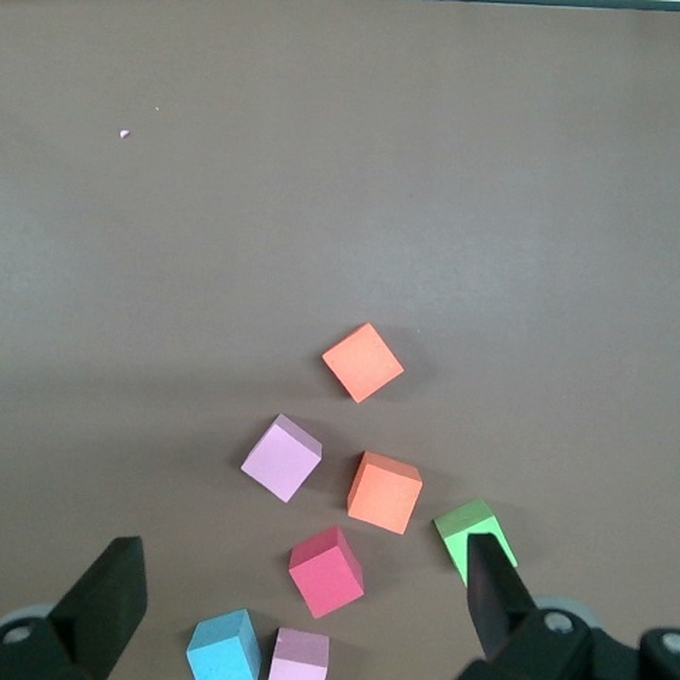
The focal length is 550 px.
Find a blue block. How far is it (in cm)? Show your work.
Pixel: (221, 652)
Endpoints: (190, 644), (257, 644)
Size in pixels = 257 - 190 = 67 px
Real size ≈ 7.3 cm
Depth = focal length × real size / size in pixels = 550 × 7.3 / 67 = 59.9 cm
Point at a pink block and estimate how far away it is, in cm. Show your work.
Pixel: (326, 570)
Endpoints: (309, 538), (343, 606)
Size in pixels = √((343 - 309)² + (606 - 538)²) = 76 px
Real size ≈ 7.9 cm
Depth = focal length × real size / size in pixels = 550 × 7.9 / 76 = 57.2 cm
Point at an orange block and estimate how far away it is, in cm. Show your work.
Pixel: (386, 489)
Endpoints: (373, 523), (396, 461)
Size in pixels = √((396 - 373)² + (523 - 461)²) = 66 px
Real size ≈ 6.9 cm
Depth = focal length × real size / size in pixels = 550 × 6.9 / 66 = 57.5 cm
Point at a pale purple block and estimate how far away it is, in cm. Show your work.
Pixel: (285, 456)
Endpoints: (261, 440), (307, 476)
Size in pixels = √((307 - 261)² + (476 - 440)²) = 58 px
Real size ≈ 5.9 cm
Depth = focal length × real size / size in pixels = 550 × 5.9 / 58 = 55.9 cm
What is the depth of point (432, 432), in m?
0.62
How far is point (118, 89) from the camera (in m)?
0.60
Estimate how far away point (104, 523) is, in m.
0.63
